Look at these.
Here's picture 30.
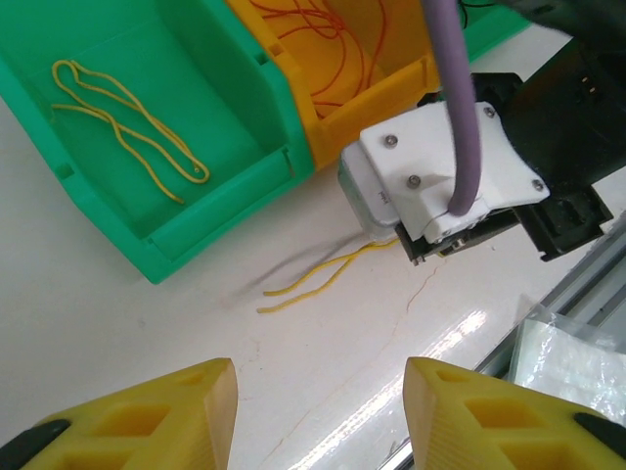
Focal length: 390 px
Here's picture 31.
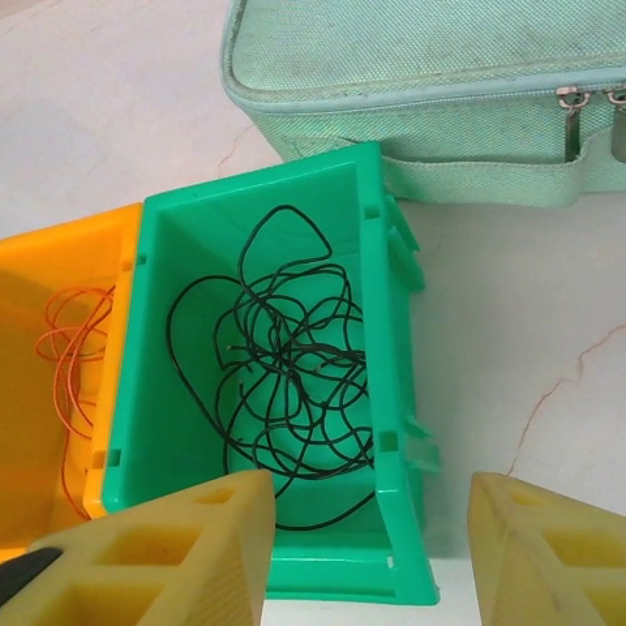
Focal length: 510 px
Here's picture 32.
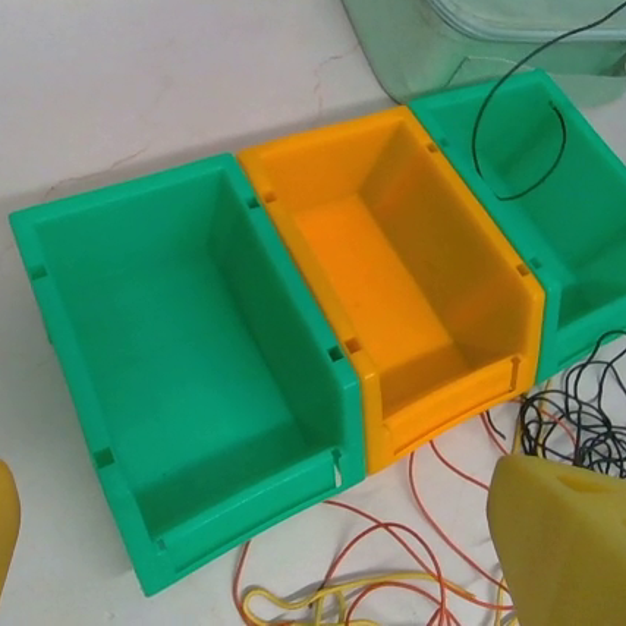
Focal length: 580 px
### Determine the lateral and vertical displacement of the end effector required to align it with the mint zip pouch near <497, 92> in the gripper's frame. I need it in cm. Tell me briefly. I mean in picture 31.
4.8 centimeters right and 6.0 centimeters up.

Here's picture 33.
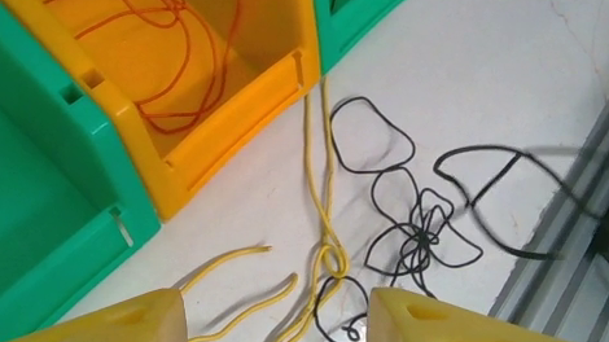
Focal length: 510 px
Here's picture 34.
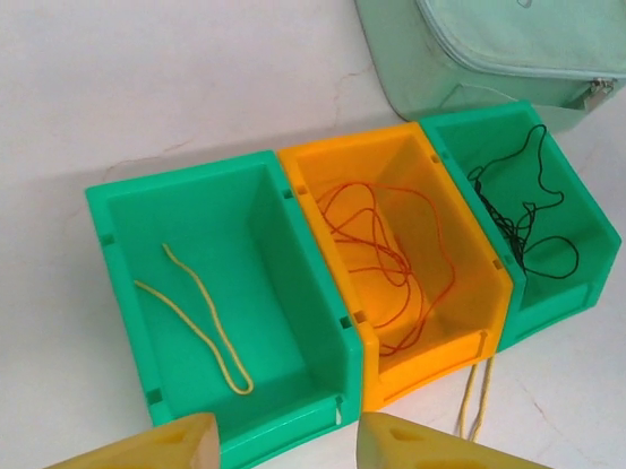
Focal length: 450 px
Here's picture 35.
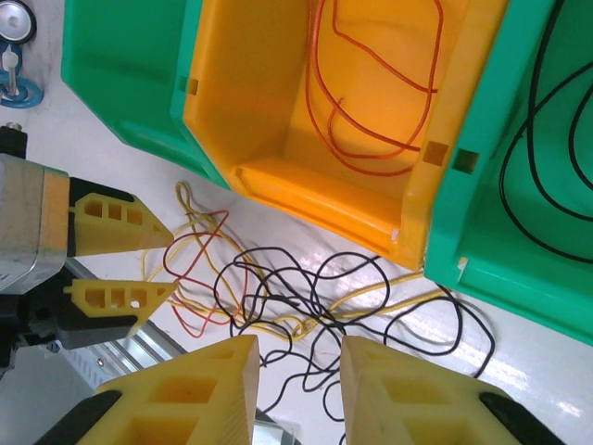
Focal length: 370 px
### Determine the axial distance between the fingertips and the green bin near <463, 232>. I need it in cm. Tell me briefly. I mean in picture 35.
4.7 centimeters or so.

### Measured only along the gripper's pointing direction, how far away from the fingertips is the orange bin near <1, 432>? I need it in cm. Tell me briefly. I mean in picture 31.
That'd be 15.7 centimeters.

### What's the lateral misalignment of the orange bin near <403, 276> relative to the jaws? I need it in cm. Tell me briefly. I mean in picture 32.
About 10.4 centimeters right.

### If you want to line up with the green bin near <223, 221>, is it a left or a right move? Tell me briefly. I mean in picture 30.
For the green bin near <223, 221>, it's left.

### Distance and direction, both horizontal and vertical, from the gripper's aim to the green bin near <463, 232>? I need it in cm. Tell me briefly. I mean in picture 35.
Roughly 5.9 centimeters right and 1.0 centimeters up.

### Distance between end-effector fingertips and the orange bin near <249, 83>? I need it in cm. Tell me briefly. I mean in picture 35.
Around 14.5 centimeters, I'd say.

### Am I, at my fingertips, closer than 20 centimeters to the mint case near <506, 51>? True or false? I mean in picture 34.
False.

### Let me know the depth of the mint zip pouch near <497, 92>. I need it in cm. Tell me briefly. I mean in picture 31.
I'd estimate 19.5 centimeters.

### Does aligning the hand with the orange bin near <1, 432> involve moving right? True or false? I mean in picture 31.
False.

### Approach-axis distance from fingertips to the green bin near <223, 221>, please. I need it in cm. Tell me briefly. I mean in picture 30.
13.2 centimeters ahead.

